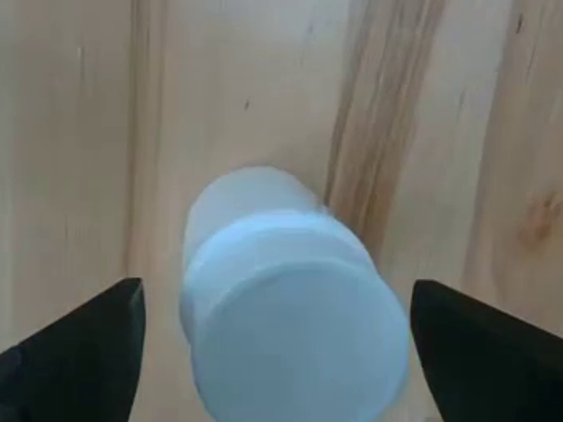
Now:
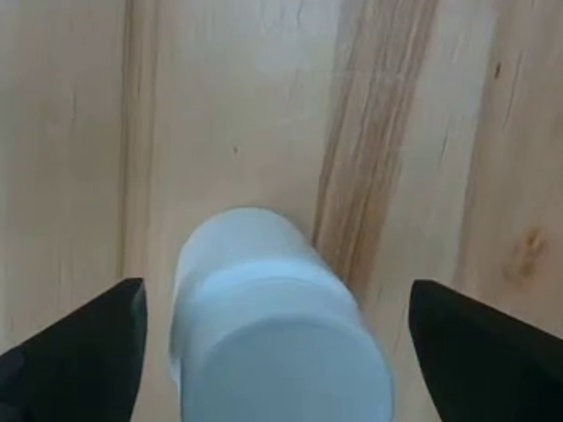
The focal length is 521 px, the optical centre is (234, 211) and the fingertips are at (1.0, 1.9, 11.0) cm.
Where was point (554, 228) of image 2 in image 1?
out of view
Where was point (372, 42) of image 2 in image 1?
out of view
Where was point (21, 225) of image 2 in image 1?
[28, 186]
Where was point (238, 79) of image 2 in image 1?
[249, 35]
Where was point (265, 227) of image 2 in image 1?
[277, 183]
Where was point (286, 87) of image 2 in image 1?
[298, 43]
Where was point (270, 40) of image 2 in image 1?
out of view
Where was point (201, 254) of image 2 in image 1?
[209, 217]
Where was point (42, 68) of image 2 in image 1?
[48, 22]
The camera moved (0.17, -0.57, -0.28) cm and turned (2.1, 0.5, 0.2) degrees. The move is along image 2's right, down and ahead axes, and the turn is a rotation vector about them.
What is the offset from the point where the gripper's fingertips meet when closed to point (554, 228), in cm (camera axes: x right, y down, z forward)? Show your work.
Match in image 1: out of view, so can't triangulate
Estimated depth ≈ 15.2 cm
Right of the camera = (x − centre x) × depth / focal length = (554 − 234) × 15.2 / 521 = 9.3 cm
Down from the camera = (y − centre y) × depth / focal length = (228 − 211) × 15.2 / 521 = 0.5 cm
From the fingertips = (right, down, depth) − fingertips = (9.3, 0.5, 15.2) − (1.0, 1.9, 11.0) = (8.3, -1.4, 4.2) cm
Would the fingertips close on that exact spot? no
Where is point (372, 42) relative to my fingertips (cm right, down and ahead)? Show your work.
Match in image 1: out of view, so can't triangulate
Estimated depth ≈ 13.8 cm
Right of the camera = (x − centre x) × depth / focal length = (372 − 234) × 13.8 / 521 = 3.7 cm
Down from the camera = (y − centre y) × depth / focal length = (42 − 211) × 13.8 / 521 = -4.5 cm
From the fingertips = (right, down, depth) − fingertips = (3.7, -4.5, 13.8) − (1.0, 1.9, 11.0) = (2.7, -6.4, 2.8) cm
Would the fingertips close on that exact spot? no
